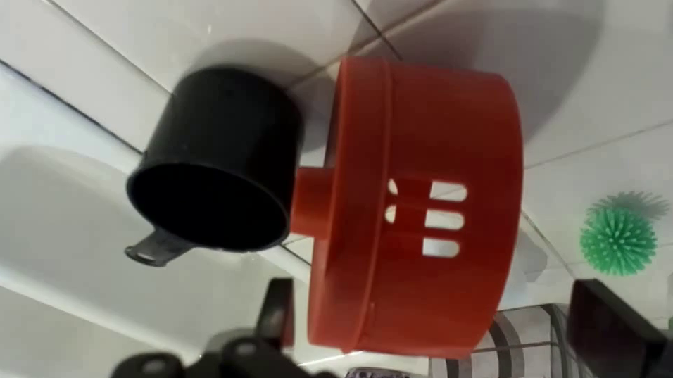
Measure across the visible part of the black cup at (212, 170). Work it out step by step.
True span: about 9.2 cm
Edges: (202, 247), (226, 68)
Span in pixels = sqrt((226 - 202)^2 + (247 - 68)^2) = 181 px
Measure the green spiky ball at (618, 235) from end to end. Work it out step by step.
True span: about 3.8 cm
Edges: (618, 208), (618, 274)
Span in pixels = 274 - 208 = 66 px
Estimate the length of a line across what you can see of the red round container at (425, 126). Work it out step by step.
True span: about 10.7 cm
Edges: (386, 352), (425, 66)
Span in pixels = sqrt((425 - 386)^2 + (352 - 66)^2) = 289 px
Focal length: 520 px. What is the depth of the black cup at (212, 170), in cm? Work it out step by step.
Distance = focal length * true span / span in pixels = 520 * 9.2 / 181 = 26.4 cm
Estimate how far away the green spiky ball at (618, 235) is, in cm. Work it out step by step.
Distance = focal length * true span / span in pixels = 520 * 3.8 / 66 = 29.9 cm
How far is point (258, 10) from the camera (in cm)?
22.0
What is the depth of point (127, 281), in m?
0.71
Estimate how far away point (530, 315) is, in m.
0.41
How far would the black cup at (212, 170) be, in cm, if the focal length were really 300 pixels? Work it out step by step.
Distance = focal length * true span / span in pixels = 300 * 9.2 / 181 = 15.2 cm
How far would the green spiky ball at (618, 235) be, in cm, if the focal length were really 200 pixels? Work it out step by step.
Distance = focal length * true span / span in pixels = 200 * 3.8 / 66 = 11.5 cm
